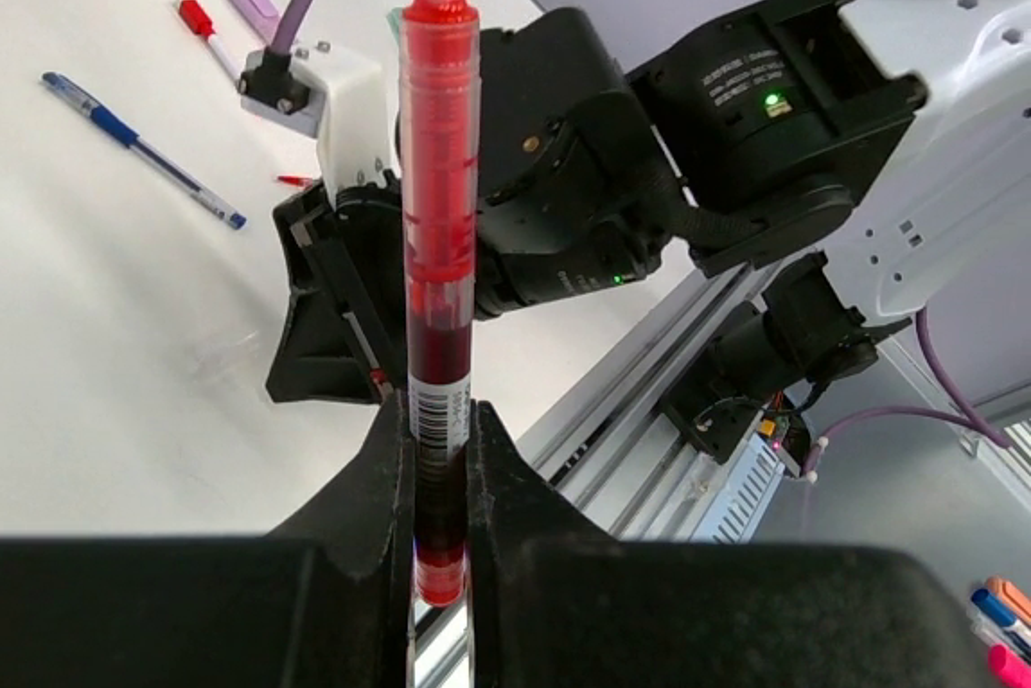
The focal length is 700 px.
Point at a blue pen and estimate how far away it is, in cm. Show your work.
Pixel: (63, 87)
Edge pixels: (46, 74), (243, 225)
Size in the image = √((243 - 46)² + (225 - 74)²) = 248 px
Actual size ≈ 14.8 cm
Depth = focal length × actual size / size in the image = 700 × 14.8 / 248 = 41.8 cm
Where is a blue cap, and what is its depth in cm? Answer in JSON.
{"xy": [988, 604], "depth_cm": 3.3}
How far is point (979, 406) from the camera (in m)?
0.781
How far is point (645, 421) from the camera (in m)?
0.539
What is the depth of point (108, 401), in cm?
35.3
